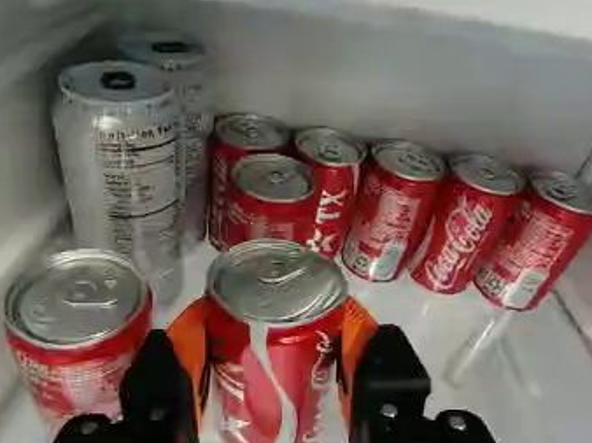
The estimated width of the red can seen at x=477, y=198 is 47 mm.
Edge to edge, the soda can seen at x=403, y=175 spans 54 mm.
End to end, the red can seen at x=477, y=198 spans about 111 mm.
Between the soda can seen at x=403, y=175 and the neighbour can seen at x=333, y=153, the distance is 51 mm.
